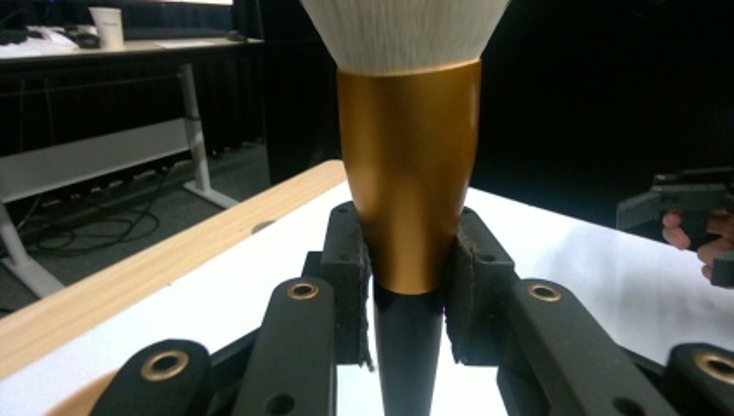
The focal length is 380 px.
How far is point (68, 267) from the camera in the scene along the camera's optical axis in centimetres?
137.2

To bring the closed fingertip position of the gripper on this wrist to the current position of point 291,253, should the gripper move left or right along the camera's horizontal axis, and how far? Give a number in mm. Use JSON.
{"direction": "left", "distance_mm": 92}

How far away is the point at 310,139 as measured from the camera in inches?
62.54

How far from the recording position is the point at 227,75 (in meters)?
2.121

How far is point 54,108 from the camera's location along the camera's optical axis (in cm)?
137.2

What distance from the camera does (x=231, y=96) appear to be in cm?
219.1

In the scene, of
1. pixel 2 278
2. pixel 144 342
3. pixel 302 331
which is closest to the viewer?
pixel 302 331

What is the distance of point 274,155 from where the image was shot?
165.2 cm

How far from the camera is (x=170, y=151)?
1699mm

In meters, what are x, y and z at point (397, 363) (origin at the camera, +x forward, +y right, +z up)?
(0.099, 0.008, -0.041)

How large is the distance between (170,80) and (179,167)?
1.907ft

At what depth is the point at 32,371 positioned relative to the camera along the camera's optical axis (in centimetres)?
27.3

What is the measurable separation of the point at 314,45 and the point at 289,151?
1.497ft

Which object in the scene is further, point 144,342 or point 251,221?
point 251,221

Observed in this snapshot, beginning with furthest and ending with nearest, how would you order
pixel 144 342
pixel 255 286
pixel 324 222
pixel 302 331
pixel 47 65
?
1. pixel 47 65
2. pixel 324 222
3. pixel 255 286
4. pixel 144 342
5. pixel 302 331

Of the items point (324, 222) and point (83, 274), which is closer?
point (324, 222)

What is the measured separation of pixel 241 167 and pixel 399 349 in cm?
223.8

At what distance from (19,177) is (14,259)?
286 millimetres

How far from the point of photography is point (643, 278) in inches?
16.03

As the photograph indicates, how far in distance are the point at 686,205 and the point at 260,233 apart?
418mm

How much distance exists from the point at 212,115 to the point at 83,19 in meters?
0.769

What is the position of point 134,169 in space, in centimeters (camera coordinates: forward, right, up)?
(191.5, -119.4, 20.1)

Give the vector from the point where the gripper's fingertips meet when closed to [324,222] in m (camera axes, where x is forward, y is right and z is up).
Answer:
(0.359, -0.063, -0.011)

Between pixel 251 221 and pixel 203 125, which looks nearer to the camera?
pixel 251 221

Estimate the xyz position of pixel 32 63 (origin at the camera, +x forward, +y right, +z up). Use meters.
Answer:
(0.806, -0.723, 0.312)

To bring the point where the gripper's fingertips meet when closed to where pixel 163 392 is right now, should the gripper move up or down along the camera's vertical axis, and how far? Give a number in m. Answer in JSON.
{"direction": "down", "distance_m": 0.017}

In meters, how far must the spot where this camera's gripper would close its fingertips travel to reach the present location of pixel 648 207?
0.313
